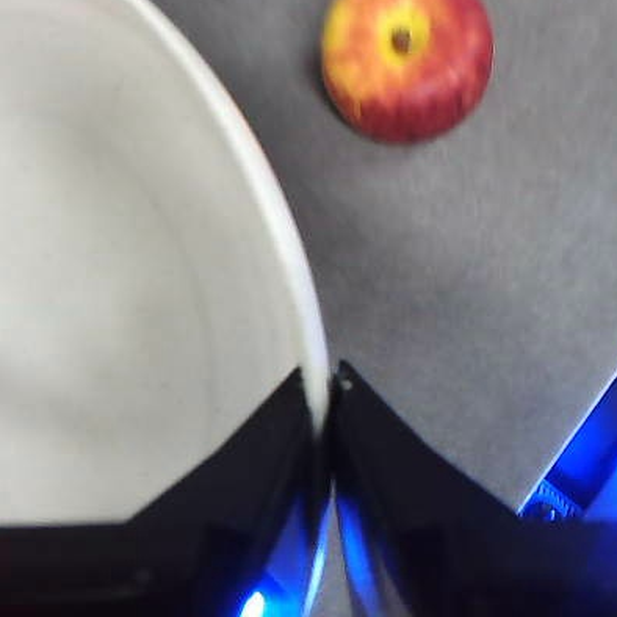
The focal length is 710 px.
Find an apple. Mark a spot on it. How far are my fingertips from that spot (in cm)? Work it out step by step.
Where the fingertips would meet: pixel (322, 385), depth: about 13.3 cm
Apple: pixel (407, 33), depth: about 30.7 cm
Forward = object depth - fingertip depth = 30.7 - 13.3 = 17.4 cm
Right of the fingertips: about 3.7 cm
Down from the fingertips: about -11.7 cm
Distance = sqrt(forward^2 + right^2 + down^2) = sqrt(17.4^2 + 3.7^2 + (-11.7)^2) = 21.3 cm
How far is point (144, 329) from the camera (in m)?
0.167
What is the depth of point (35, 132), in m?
0.170
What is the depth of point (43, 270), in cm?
17.9
